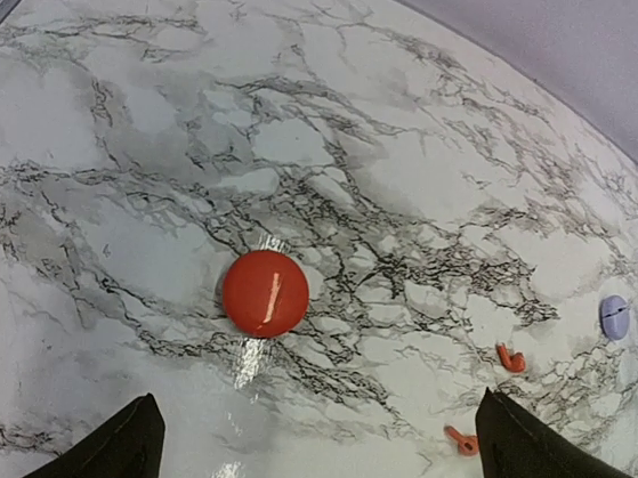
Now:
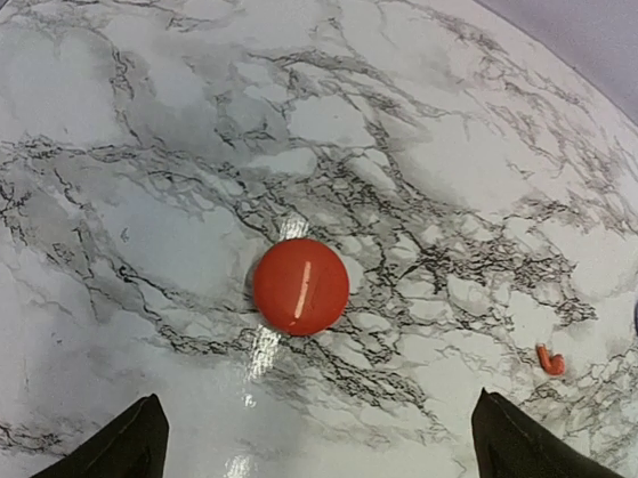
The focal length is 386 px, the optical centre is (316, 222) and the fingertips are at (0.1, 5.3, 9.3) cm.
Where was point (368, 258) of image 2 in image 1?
[328, 267]
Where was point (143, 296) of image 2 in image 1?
[124, 304]
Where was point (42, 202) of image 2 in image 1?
[31, 221]
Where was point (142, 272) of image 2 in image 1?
[122, 283]
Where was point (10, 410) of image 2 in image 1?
[4, 411]
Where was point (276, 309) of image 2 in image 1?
[244, 315]
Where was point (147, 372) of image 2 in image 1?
[129, 373]
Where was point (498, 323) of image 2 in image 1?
[456, 324]
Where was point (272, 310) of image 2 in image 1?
[240, 316]
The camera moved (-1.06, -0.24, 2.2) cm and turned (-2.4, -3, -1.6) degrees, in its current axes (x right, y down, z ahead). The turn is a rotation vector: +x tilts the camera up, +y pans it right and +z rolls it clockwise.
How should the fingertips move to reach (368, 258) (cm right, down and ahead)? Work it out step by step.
Match in image 1: (328, 267)
Lens distortion: small
Corrected for the turn = (328, 267) rotated by (2.4, 3, 1.6) degrees = (347, 251)
Parallax in x = 347 - 368 = -21 px
Pixels from centre = 347 - 316 = 31 px
Depth = (focal length · move right - pixels from centre · move ahead) / parallax = (386 · (-1.06) - 31 · 2.2) / (-21) = (-409.16 - 68.2) / (-21) = -477.36 / (-21) = 22.7 cm
Right of the camera = (x - centre x) · depth / focal length = (368 - 316) · 22.7 / 386 = 3.1 cm
Down from the camera = (y - centre y) · depth / focal length = (258 - 222) · 22.7 / 386 = 2.1 cm
Offset = (right, down, depth) - fingertips = (3.1, 2.1, 22.7) - (0.1, 5.3, 9.3) = (3.0, -3.2, 13.4) cm
Between the fingers? no
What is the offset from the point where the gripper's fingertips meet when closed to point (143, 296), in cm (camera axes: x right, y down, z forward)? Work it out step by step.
Match in image 1: (124, 304)
Lens distortion: too large to triangulate
Depth ≈ 17.7 cm
Right of the camera ≈ -8.6 cm
Down from the camera ≈ 3.7 cm
Offset = (right, down, depth) - fingertips = (-8.6, 3.7, 17.7) - (0.1, 5.3, 9.3) = (-8.7, -1.6, 8.4) cm
Between the fingers? no
